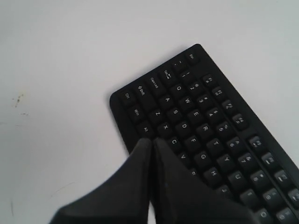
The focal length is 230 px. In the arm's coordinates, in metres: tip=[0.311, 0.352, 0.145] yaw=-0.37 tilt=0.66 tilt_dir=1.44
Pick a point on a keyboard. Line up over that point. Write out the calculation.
Keyboard: pixel (210, 126)
Spot straight below the gripper: (171, 168)
Gap right in the picture ≈ 0.045 m
Gap up in the picture ≈ 0.047 m
Picture right, in the arm's axes = (cos(yaw), sin(yaw)) = (cos(-0.37), sin(-0.37)) = (0.932, -0.362)
Picture up, in the arm's axes = (-sin(yaw), cos(yaw)) = (0.362, 0.932)
Move = gap right × picture right + gap up × picture up = 0.045 × (0.932, -0.362) + 0.047 × (0.362, 0.932) = (0.059, 0.028) m
Target = tip + move = (0.311, 0.352) + (0.059, 0.028) = (0.370, 0.380) m
Length of the move = √(0.059² + 0.028²) = 0.065 m
Lined up before moving (within 0.02 m)? 0.065 ≥ 0.02, so no
